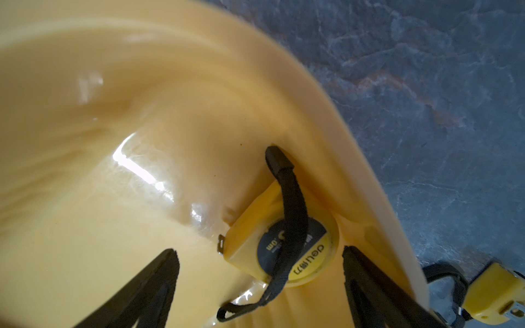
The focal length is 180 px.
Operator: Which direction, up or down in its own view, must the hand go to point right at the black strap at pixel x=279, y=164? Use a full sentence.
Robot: To point right at the black strap at pixel x=279, y=164, the image-frame shift for the gripper is up.
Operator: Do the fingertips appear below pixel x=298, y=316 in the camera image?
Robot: No.
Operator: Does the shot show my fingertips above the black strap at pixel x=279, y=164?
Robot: No.
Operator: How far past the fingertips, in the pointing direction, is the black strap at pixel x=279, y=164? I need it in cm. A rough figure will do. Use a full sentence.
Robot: Along where the gripper points, the separation between its tips and the black strap at pixel x=279, y=164 is 2 centimetres.
